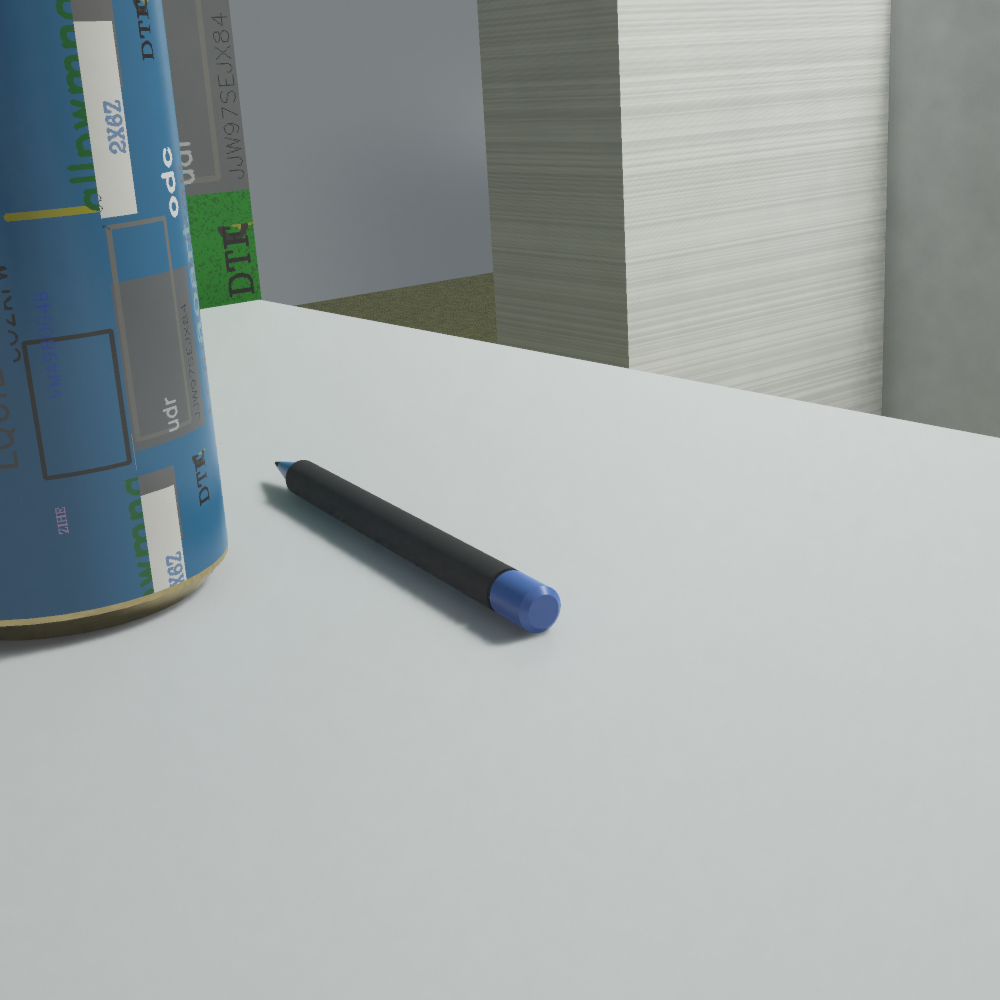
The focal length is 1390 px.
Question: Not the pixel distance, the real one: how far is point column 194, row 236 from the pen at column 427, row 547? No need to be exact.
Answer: approx. 34 centimetres

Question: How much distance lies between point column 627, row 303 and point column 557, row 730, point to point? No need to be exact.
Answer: approx. 93 centimetres

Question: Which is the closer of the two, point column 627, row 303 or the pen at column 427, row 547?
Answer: the pen at column 427, row 547

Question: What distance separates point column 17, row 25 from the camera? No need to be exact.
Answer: approx. 18 centimetres

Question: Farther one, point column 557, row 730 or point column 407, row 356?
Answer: point column 407, row 356

